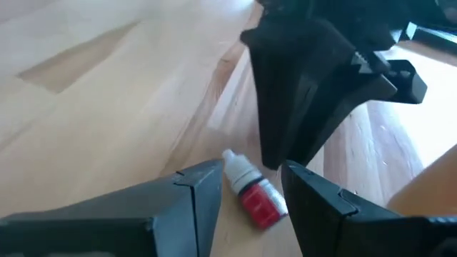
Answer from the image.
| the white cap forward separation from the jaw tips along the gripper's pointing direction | 15 mm |
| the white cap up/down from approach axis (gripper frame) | down 11 mm |
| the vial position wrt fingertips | right 4 mm, down 19 mm and forward 2 mm |
